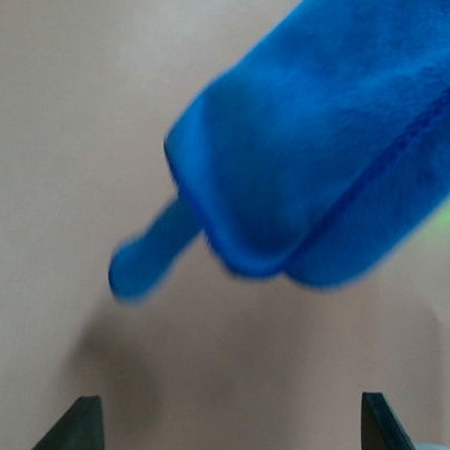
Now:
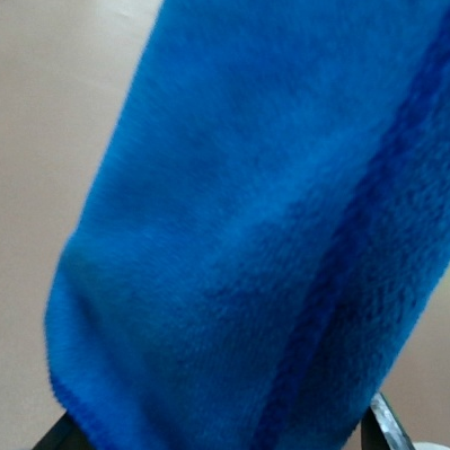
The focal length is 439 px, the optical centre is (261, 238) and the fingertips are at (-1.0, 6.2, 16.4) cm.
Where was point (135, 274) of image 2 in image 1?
[276, 94]
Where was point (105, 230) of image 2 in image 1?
[262, 63]
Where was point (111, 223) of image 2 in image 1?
[268, 59]
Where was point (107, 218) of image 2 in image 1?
[267, 54]
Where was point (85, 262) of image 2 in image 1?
[235, 84]
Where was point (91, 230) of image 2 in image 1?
[251, 62]
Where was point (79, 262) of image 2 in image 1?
[229, 84]
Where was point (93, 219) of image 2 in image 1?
[255, 54]
